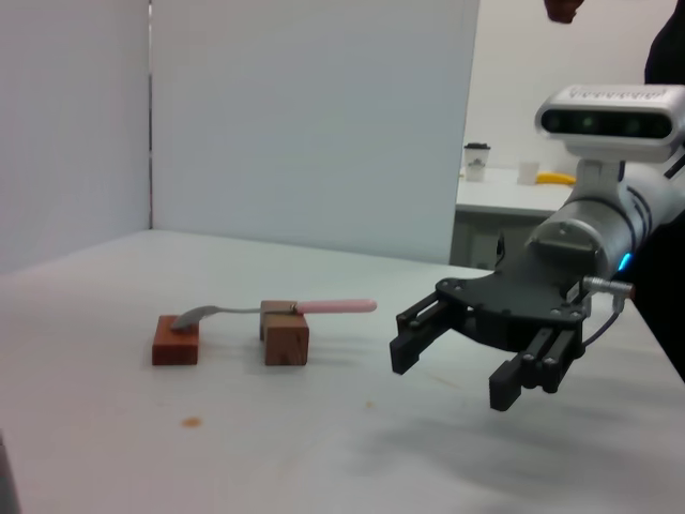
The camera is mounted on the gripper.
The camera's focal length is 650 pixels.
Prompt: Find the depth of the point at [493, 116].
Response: approximately 211.8 centimetres

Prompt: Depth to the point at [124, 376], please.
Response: approximately 43.3 centimetres

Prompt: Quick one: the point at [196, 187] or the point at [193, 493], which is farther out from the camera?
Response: the point at [196, 187]

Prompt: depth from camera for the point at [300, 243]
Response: approximately 83.9 centimetres

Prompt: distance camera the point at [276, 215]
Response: approximately 83.8 centimetres

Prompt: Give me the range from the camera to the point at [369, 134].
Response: approximately 78.5 centimetres

